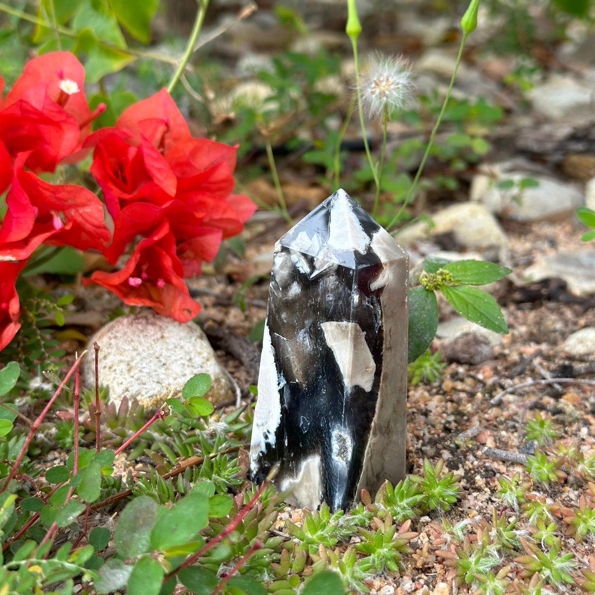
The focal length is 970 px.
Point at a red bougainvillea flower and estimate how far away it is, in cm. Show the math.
Pixel: (168, 182)
Opposite edges: (116, 123), (219, 244)
Apparent size = sqrt((219 - 116)**2 + (244 - 123)**2) = 159 px
True size ~ 5.5 cm
Distance from the camera = focal length * true size / apparent size = 970 * 5.5 / 159 = 33.6 cm
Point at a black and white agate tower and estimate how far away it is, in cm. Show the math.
Pixel: (333, 359)
Opposite edges: (314, 509), (343, 190)
Apparent size = sqrt((343 - 314)**2 + (509 - 190)**2) = 320 px
True size ~ 9.3 cm
Distance from the camera = focal length * true size / apparent size = 970 * 9.3 / 320 = 28.2 cm
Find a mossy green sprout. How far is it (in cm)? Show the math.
Pixel: (437, 486)
Opposite edges: (428, 459), (442, 510)
Apparent size = sqrt((442 - 428)**2 + (510 - 459)**2) = 53 px
True size ~ 1.6 cm
Distance from the camera = focal length * true size / apparent size = 970 * 1.6 / 53 = 29.3 cm
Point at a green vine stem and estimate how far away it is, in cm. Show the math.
Pixel: (430, 138)
Opposite edges: (393, 233), (468, 33)
Apparent size = sqrt((468 - 393)**2 + (233 - 33)**2) = 214 px
True size ~ 7.2 cm
Distance from the camera = focal length * true size / apparent size = 970 * 7.2 / 214 = 32.6 cm
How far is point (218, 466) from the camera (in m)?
0.301
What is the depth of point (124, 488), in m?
0.298
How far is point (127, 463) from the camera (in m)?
0.312
